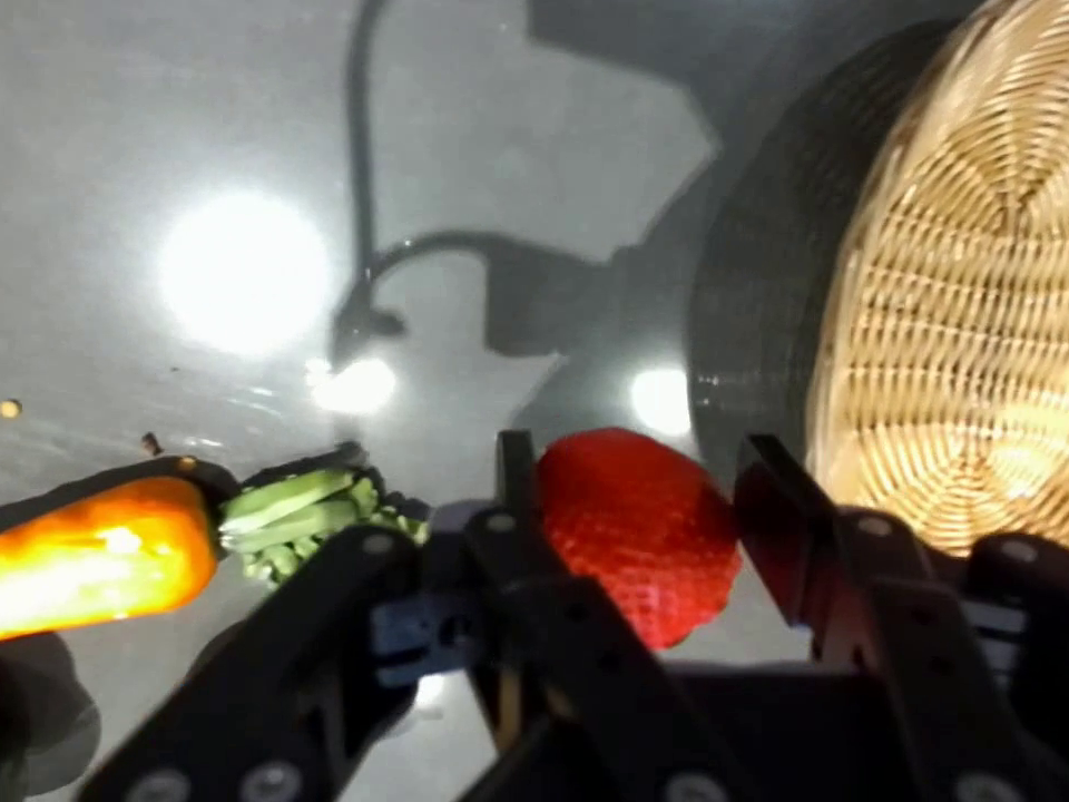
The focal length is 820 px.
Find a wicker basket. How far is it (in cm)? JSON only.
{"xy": [1007, 416], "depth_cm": 28.4}
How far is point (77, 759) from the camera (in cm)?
30.0
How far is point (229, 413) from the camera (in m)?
0.267
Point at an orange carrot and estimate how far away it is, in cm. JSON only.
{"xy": [110, 560], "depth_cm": 23.5}
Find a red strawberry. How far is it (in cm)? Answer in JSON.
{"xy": [640, 527], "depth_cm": 14.6}
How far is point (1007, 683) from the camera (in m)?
0.116
